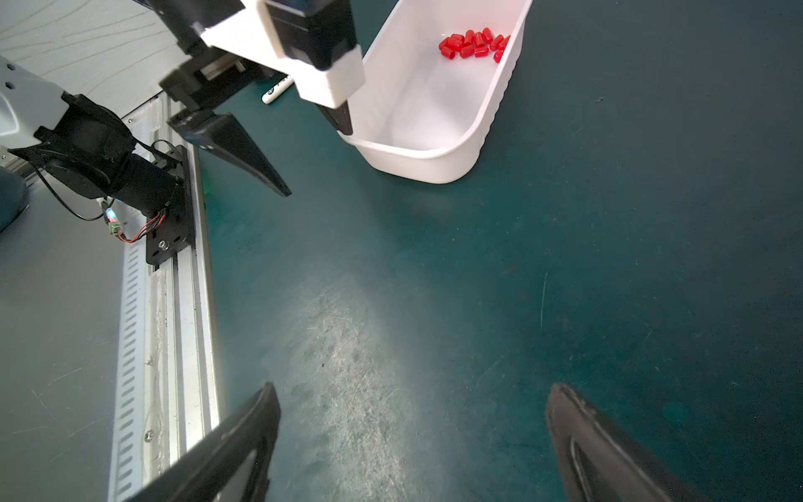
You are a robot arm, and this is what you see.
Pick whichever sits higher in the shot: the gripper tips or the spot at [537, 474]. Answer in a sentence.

The gripper tips are higher in the shot.

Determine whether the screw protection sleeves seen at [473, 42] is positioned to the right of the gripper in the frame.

Yep.

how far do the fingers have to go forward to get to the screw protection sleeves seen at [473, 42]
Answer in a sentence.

Along the tool axis, the screw protection sleeves seen at [473, 42] sit beyond the tool tip by 39.5 cm.

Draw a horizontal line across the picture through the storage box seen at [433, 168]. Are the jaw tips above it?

Nope.

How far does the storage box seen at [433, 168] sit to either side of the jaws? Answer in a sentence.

The horizontal offset in the image from the tool tip to the storage box seen at [433, 168] is 2.4 cm to the right.

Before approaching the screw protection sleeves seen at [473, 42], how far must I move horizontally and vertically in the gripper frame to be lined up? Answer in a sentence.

The in-plane displacement from the gripper axis to the screw protection sleeves seen at [473, 42] amounts to 8.6 cm to the right and 14.7 cm up.

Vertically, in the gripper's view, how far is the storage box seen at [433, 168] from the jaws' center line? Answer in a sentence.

The vertical component of the storage box seen at [433, 168]'s offset from the gripper axis, in the wrist image, is 2.6 cm up.

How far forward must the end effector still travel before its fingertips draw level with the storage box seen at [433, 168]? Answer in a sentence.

Ignoring sideways offset, the storage box seen at [433, 168] is ahead of the fingertips along the gripper's pointing direction by 22.2 cm.

